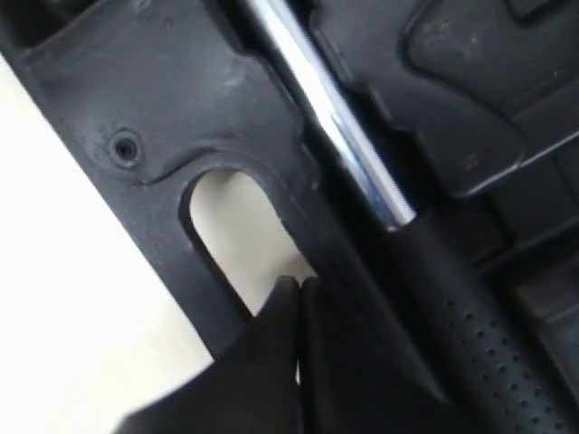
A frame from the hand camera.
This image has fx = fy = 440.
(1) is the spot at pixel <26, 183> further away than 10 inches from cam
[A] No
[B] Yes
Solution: [A]
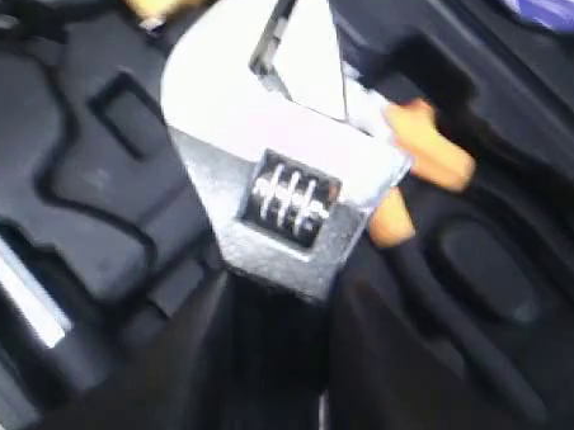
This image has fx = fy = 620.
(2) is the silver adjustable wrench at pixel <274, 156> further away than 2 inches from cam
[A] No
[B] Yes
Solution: [B]
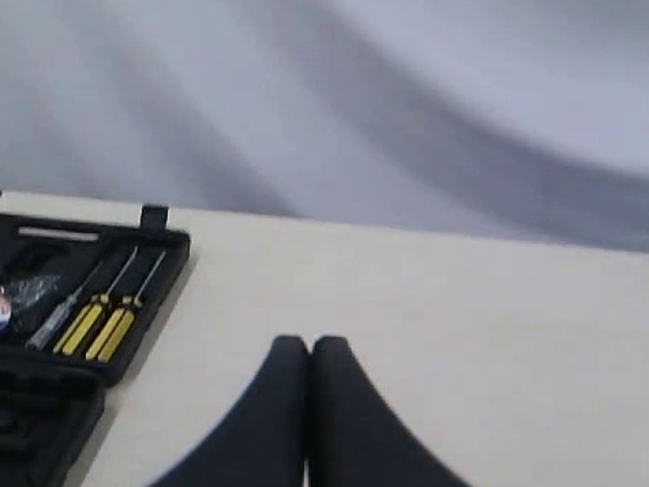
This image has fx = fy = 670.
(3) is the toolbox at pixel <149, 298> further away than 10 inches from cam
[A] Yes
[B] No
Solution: [A]
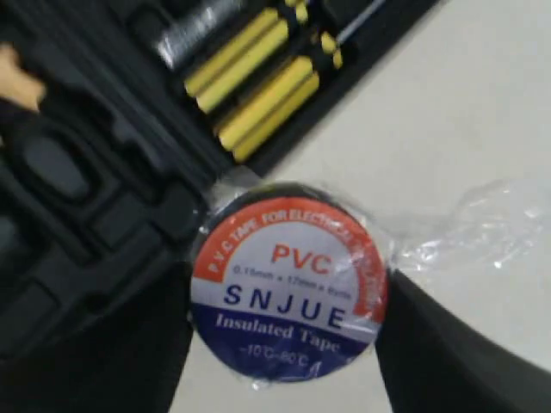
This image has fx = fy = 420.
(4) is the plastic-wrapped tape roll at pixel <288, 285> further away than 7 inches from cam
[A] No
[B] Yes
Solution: [A]
